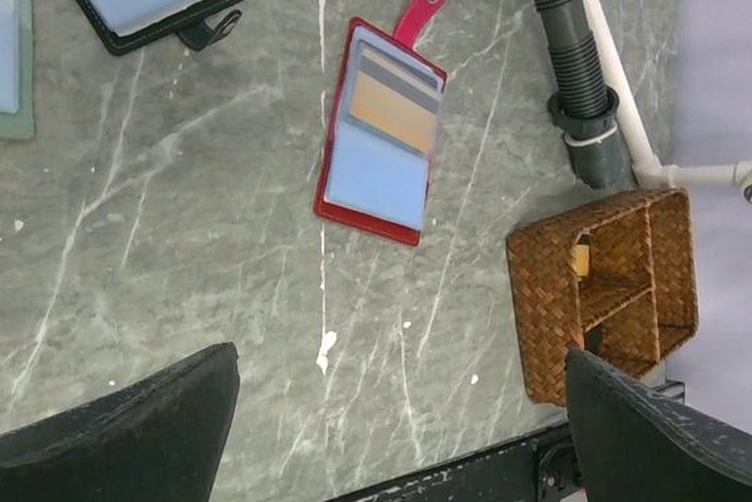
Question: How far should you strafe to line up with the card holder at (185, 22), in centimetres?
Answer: left 14.3

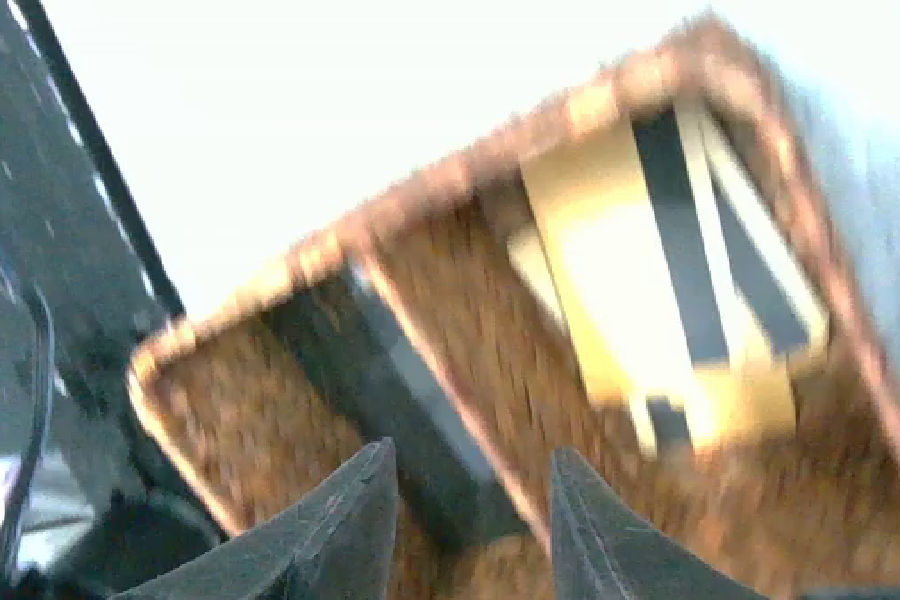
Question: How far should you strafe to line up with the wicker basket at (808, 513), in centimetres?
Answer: right 10.6

